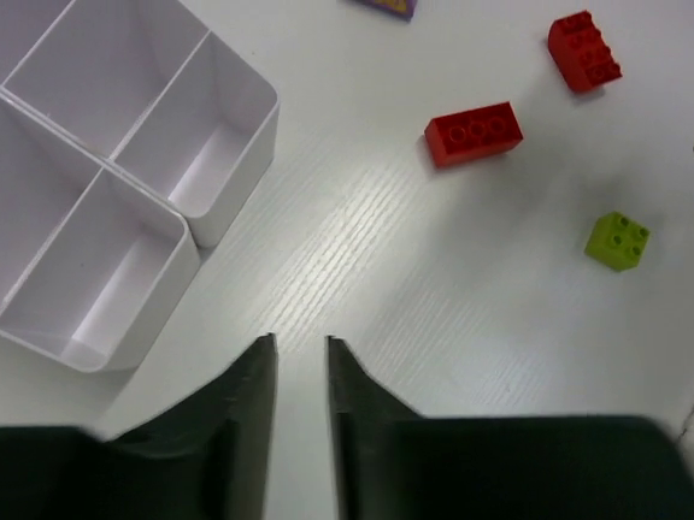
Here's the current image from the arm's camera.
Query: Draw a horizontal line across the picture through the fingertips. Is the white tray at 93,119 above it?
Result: Yes.
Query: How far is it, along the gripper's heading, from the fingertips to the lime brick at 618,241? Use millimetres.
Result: 163 mm more.
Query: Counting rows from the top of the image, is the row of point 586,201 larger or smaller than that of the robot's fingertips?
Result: The row number is smaller for point 586,201.
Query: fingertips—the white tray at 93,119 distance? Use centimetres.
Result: Close to 23.2 cm.
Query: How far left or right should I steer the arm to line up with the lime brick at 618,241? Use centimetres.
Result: Close to 22.5 cm to the right.
